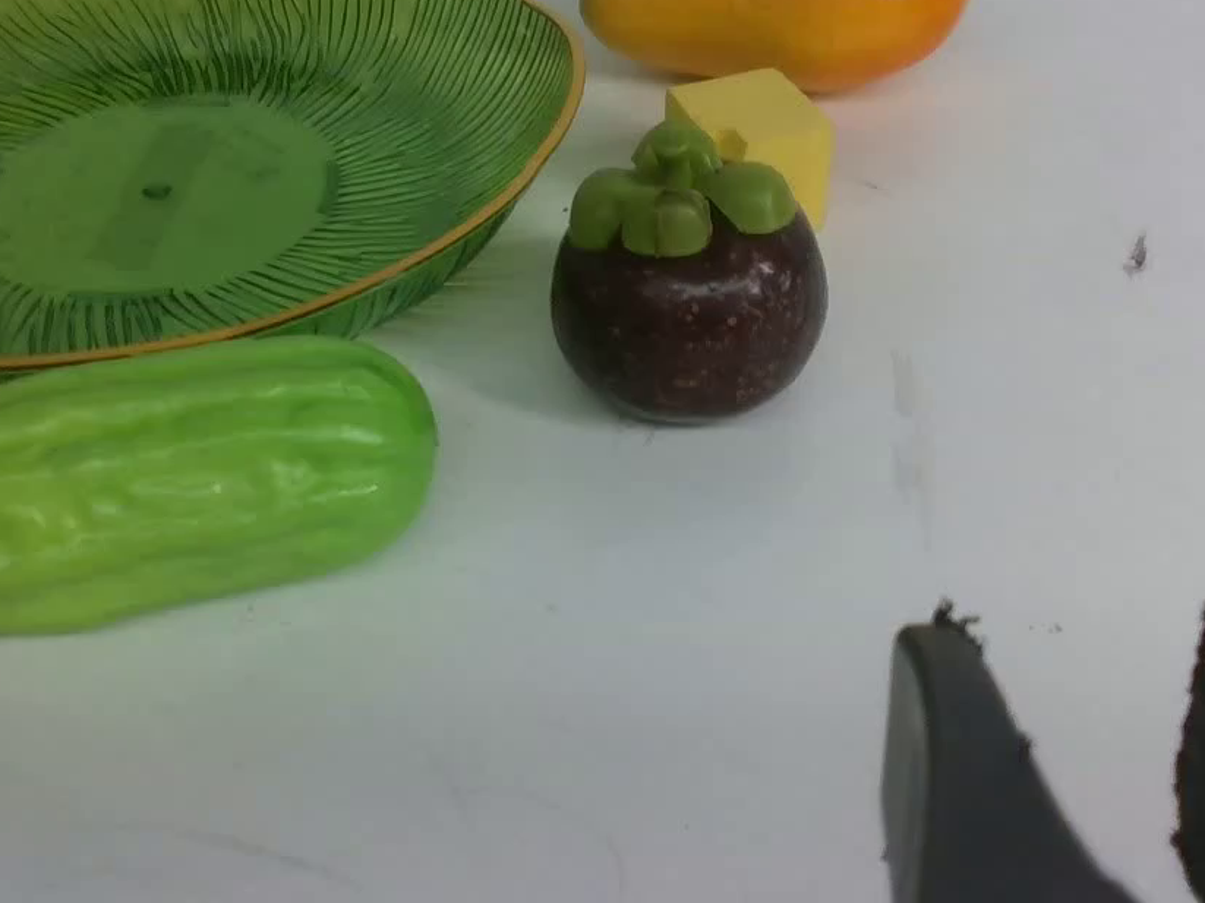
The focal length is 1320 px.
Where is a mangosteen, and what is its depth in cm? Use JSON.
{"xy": [690, 293], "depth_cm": 27.8}
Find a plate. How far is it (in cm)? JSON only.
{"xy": [150, 125], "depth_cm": 40.0}
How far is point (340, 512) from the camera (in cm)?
25.3
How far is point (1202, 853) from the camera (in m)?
0.108
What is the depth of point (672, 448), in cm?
30.9
